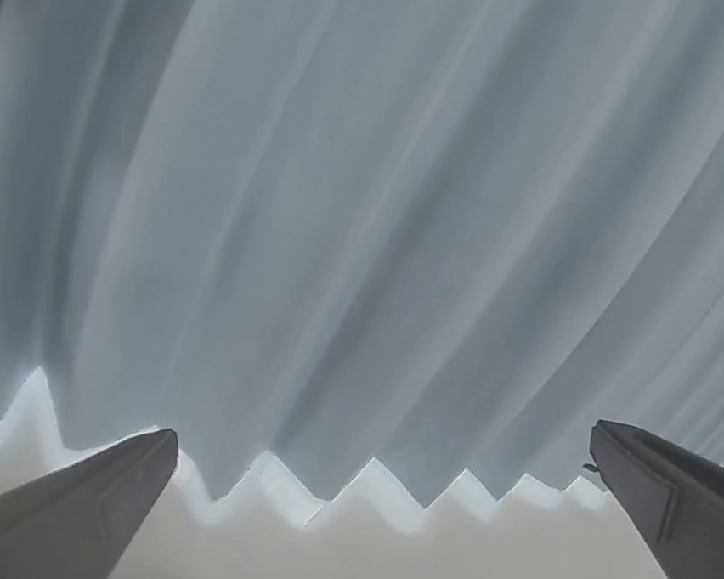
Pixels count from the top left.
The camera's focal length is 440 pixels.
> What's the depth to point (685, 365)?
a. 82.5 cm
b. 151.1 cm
a
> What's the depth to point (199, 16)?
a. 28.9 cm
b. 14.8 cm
a
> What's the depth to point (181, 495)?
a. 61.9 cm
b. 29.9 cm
a
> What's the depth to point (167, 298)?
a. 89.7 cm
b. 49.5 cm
b
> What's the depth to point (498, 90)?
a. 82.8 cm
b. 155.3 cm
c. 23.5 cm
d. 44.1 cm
d
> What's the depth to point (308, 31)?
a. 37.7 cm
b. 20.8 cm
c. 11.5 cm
a
